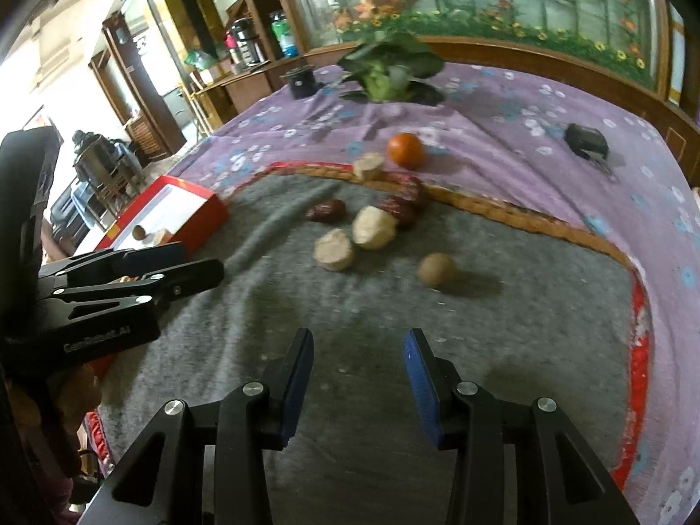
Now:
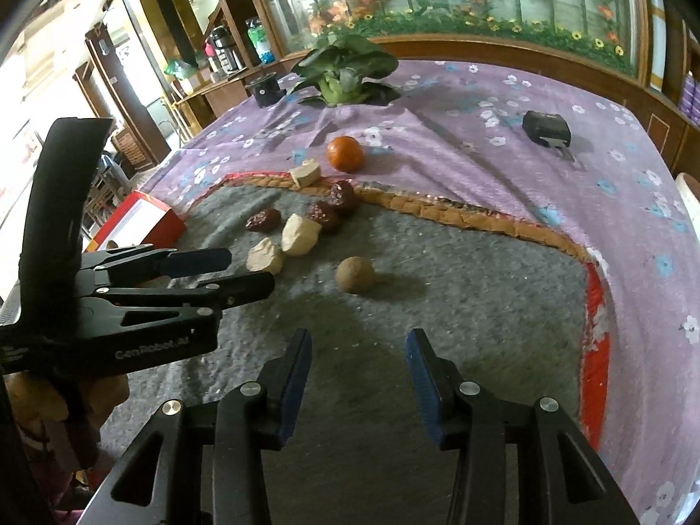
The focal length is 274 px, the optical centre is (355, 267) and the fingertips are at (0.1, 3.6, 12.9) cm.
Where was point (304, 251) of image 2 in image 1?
[381, 245]
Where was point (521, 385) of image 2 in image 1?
[584, 376]
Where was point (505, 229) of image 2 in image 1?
[565, 235]
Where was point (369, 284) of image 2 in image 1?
[450, 280]
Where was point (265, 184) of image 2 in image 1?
[322, 174]
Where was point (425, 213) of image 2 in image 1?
[494, 215]
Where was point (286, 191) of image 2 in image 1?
[346, 183]
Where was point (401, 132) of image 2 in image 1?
[460, 134]
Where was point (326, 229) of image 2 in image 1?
[401, 224]
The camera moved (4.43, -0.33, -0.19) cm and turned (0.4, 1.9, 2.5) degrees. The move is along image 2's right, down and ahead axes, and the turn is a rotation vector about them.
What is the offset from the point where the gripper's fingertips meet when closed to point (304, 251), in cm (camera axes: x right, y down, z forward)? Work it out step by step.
Match in image 1: (381, 245)
Lens distortion: small
With the camera's turn undone = (381, 245) rotated by (-0.4, -1.9, -2.5) degrees = (371, 246)
Disparity in x = 371 - 304 = 67 px
Pixels from centre = 371 - 355 = 16 px
Depth = (focal length · move right - pixels from centre · move ahead) / disparity = (274 · 4.43 - 16 · (-0.19)) / 67 = (1213.82 - (-3.04)) / 67 = 1216.86 / 67 = 18.2 cm
Right of the camera = (x - centre x) · depth / focal length = (304 - 355) · 18.2 / 274 = -3.4 cm
Down from the camera = (y - centre y) · depth / focal length = (251 - 267) · 18.2 / 274 = -1.1 cm
From the fingertips = (right, down, depth) - fingertips = (-3.4, -1.1, 18.2) - (0.1, 3.6, 12.9) = (-3.5, -4.7, 5.3) cm
Would closing now pinch that exact spot? no
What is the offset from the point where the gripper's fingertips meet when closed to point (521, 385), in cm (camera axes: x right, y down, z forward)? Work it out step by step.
Match in image 1: (584, 376)
Lens distortion: too large to triangulate
Depth ≈ 11.0 cm
Right of the camera ≈ 8.4 cm
Down from the camera ≈ 5.9 cm
From the fingertips = (right, down, depth) - fingertips = (8.4, 5.9, 11.0) - (0.1, 3.6, 12.9) = (8.3, 2.3, -1.9) cm
Would closing now pinch that exact spot? no
